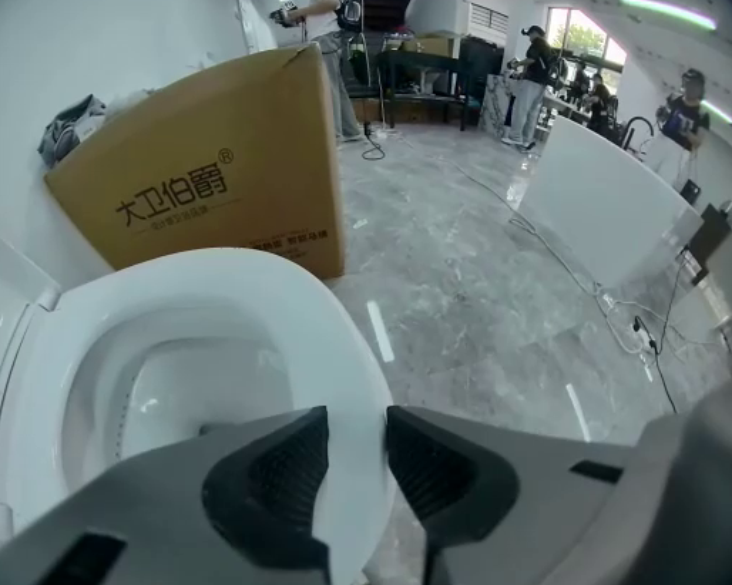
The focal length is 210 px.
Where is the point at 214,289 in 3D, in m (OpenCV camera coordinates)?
(-0.117, -0.003, 0.145)

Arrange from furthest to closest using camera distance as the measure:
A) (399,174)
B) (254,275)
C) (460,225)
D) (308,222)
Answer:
(399,174) → (460,225) → (308,222) → (254,275)

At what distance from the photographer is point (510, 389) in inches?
21.33

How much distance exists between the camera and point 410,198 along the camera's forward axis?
116.7 cm

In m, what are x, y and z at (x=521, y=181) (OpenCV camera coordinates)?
(1.285, -0.918, 1.455)

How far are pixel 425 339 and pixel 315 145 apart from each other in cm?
60.7

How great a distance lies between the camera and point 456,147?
188.1 cm

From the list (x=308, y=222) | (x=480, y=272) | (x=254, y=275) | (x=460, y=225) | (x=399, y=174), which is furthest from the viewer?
(x=399, y=174)

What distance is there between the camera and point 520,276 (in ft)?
2.651

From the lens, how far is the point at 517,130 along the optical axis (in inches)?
90.59

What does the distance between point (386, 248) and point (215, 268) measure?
0.794 metres

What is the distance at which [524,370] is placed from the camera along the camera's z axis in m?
0.572

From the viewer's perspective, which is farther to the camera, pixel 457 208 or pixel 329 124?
pixel 457 208

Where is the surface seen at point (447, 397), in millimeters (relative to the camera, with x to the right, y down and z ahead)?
(228, 289, 539)

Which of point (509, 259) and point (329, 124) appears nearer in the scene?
point (329, 124)

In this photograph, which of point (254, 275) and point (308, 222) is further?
point (308, 222)

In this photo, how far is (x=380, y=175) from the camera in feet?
4.478

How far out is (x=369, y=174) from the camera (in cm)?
137.7

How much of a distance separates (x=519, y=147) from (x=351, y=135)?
7.231ft

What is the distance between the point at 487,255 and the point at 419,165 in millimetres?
1014

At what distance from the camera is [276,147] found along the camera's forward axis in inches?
16.20

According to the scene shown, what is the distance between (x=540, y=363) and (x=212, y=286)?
0.854 meters

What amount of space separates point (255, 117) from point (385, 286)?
0.624 m
